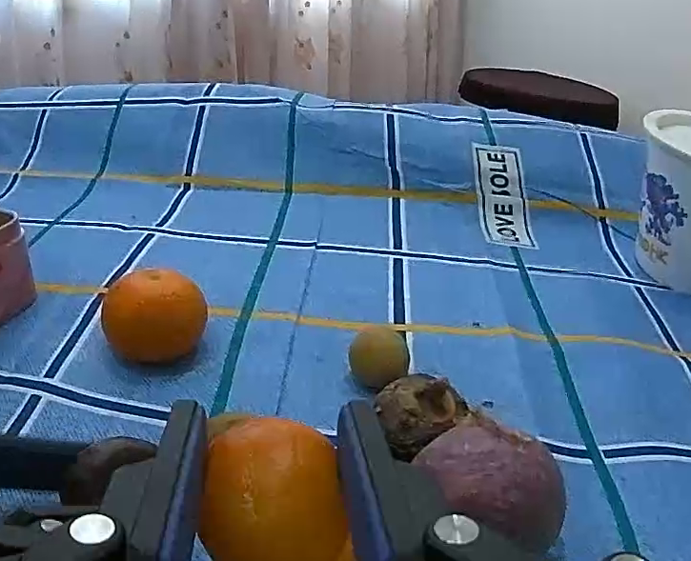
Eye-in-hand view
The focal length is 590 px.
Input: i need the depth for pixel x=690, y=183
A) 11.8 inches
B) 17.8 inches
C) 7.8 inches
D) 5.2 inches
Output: A
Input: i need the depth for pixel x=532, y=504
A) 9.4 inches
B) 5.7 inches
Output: B
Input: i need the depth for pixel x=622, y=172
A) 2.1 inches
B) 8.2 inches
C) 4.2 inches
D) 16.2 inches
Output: D
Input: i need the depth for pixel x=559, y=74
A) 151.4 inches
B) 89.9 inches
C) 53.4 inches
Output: B
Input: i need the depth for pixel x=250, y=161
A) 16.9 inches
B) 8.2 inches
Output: A
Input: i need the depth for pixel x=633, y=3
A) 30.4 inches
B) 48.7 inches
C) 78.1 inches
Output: C
